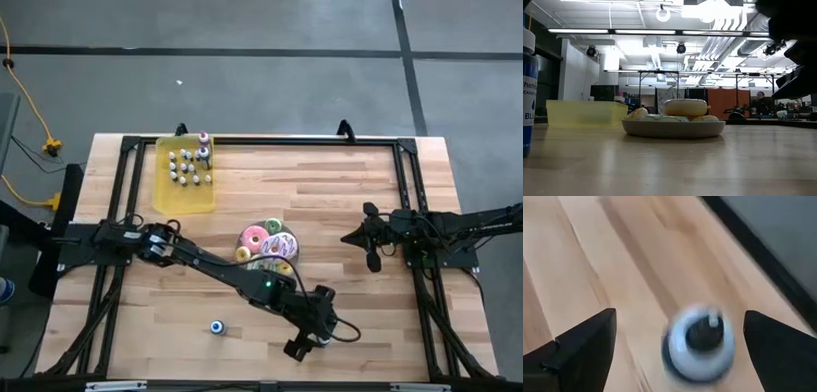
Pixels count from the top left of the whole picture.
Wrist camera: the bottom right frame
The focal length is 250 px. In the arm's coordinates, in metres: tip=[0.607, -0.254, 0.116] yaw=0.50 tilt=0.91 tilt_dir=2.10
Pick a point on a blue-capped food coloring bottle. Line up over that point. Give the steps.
Blue-capped food coloring bottle: pixel (699, 343)
Where the gripper would land: (686, 322)
Offset right in the image ~ 0.004 m
Offset up in the image ~ -0.011 m
Image right, in the arm's axes = (cos(yaw), sin(yaw)) = (cos(0.50), sin(0.50)) = (0.878, 0.479)
Image up, in the arm's axes = (-sin(yaw), cos(yaw)) = (-0.479, 0.878)
Move = offset right * image right + offset up * image up = 0.004 * (0.878, 0.479) + (-0.011) * (-0.479, 0.878) = (0.009, -0.008) m
Goal = tip + move = (0.607, -0.254) + (0.009, -0.008) = (0.616, -0.262) m
Length of the move = sqrt(0.009**2 + (-0.008)**2) = 0.012 m
Lined up already (within 0.02 m)? 0.012 < 0.02, so yes
